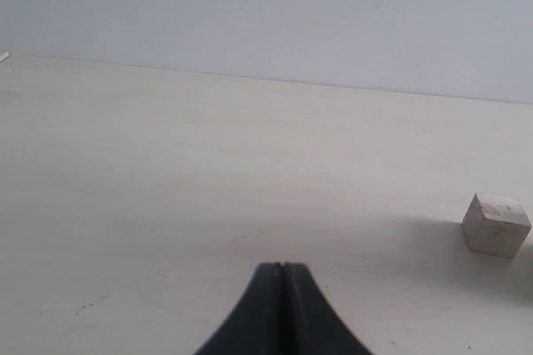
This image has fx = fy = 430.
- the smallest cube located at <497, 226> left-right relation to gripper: Right.
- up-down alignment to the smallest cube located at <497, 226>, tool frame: 98 mm down.
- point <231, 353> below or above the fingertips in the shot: Below.
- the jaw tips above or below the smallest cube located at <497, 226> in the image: Below.
